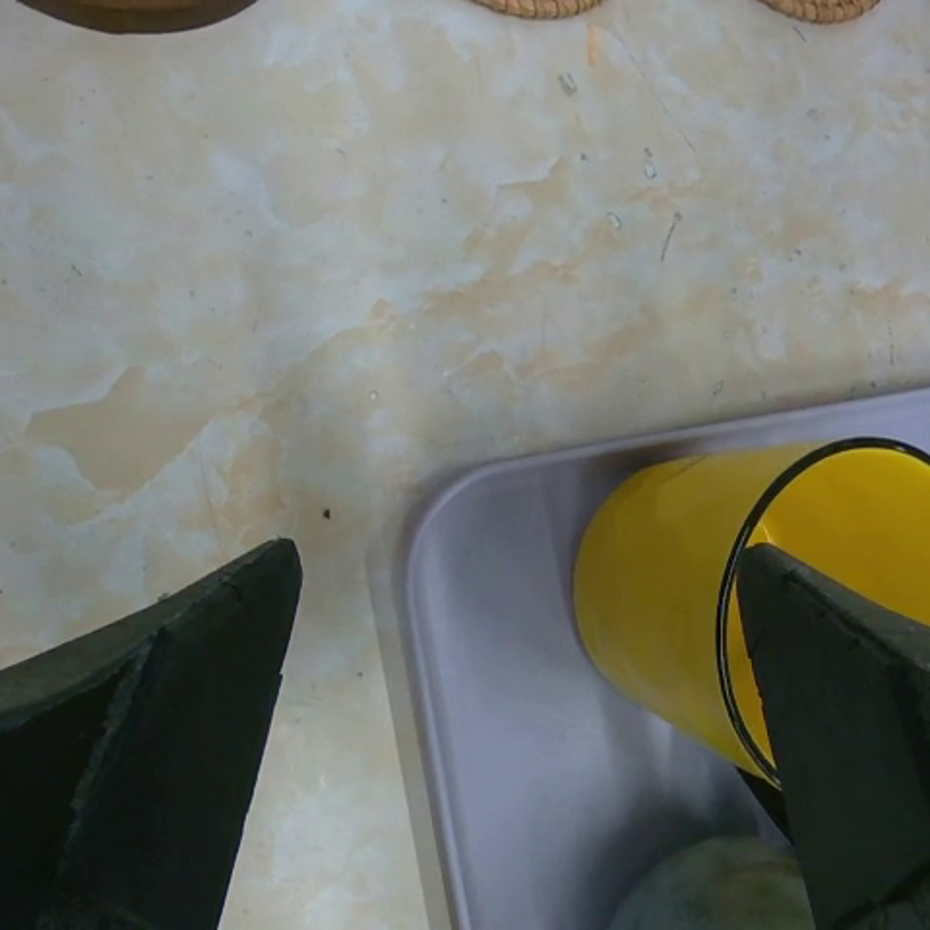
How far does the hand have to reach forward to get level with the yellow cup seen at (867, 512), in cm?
4.6 cm
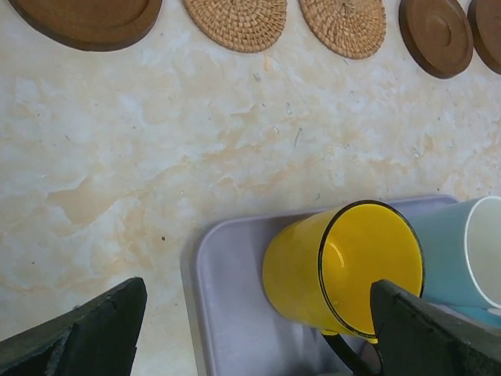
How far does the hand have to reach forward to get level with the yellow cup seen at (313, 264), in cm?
5.7 cm
